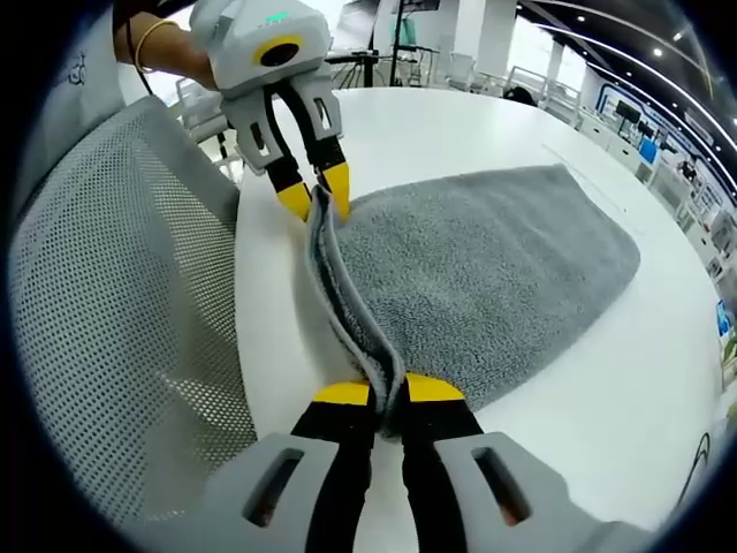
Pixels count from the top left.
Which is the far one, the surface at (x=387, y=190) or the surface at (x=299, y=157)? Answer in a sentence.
That's the surface at (x=299, y=157).

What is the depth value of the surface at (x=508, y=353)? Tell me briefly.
Around 12.6cm.

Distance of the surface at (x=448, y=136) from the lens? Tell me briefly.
34.0cm, roughly.

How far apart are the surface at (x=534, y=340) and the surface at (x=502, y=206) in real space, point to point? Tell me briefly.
Around 13.4cm, point to point.

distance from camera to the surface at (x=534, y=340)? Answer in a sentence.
The depth is 13.0cm.

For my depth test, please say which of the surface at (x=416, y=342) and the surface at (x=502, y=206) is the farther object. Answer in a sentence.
The surface at (x=502, y=206) lies farther out.

